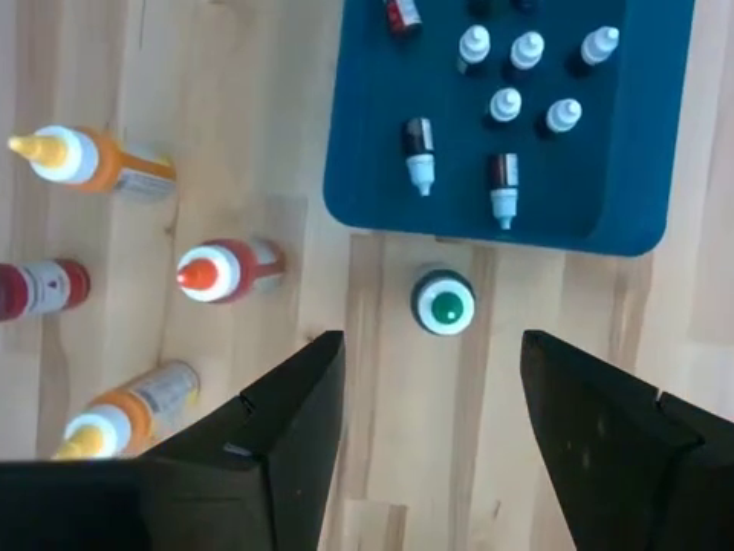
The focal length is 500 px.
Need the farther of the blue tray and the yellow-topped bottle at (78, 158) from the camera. blue tray
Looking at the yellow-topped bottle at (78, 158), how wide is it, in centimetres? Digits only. 3.0
